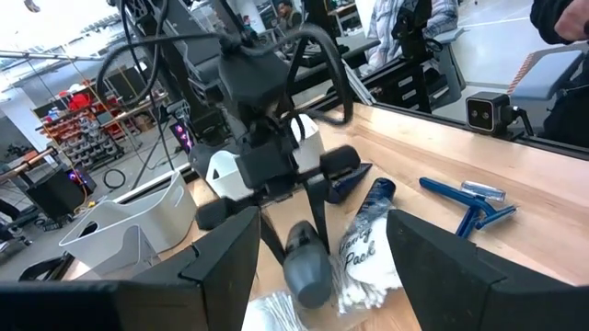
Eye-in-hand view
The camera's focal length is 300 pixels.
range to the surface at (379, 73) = 77.7 centimetres
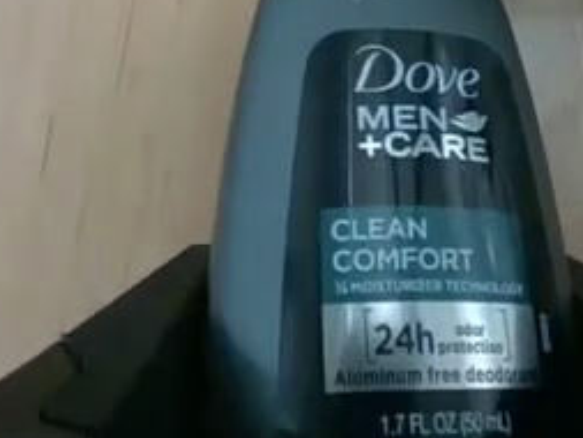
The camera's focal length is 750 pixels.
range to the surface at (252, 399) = 7.9 centimetres
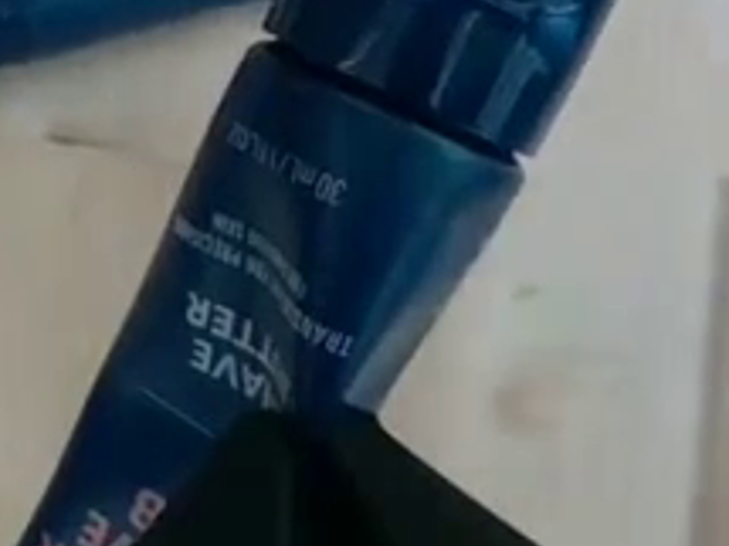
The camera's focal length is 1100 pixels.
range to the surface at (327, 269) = 10.2 centimetres
